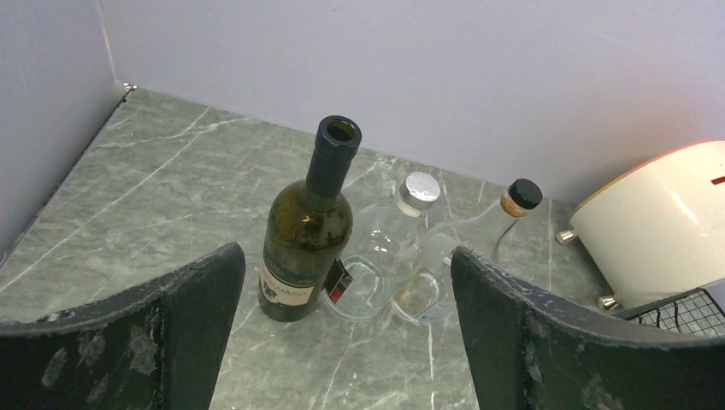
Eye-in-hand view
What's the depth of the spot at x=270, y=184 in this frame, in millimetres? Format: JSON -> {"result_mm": 558}
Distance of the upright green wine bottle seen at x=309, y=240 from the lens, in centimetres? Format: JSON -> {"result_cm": 30.6}
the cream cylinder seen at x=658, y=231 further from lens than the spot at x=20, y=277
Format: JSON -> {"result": true}
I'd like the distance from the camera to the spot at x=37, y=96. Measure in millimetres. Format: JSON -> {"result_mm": 430}
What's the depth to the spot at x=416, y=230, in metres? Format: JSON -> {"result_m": 0.366}
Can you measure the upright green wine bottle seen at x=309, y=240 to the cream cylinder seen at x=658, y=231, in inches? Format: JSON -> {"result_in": 19.0}
